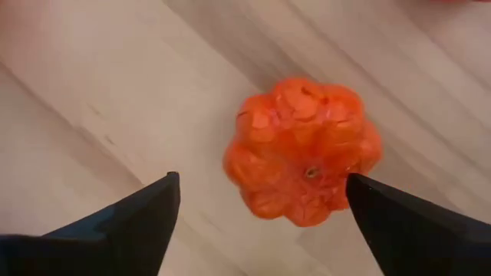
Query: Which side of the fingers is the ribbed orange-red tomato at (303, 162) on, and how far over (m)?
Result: 0.017 m right.
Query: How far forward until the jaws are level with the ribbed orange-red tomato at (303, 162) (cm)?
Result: 0.6 cm.
